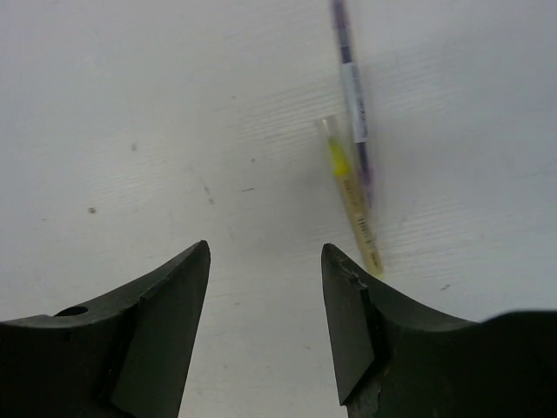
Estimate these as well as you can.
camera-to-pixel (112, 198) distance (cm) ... 28.5
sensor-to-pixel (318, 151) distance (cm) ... 23.4
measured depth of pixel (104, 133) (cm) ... 26.8
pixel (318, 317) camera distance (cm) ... 27.2
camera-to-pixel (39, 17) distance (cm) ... 25.0
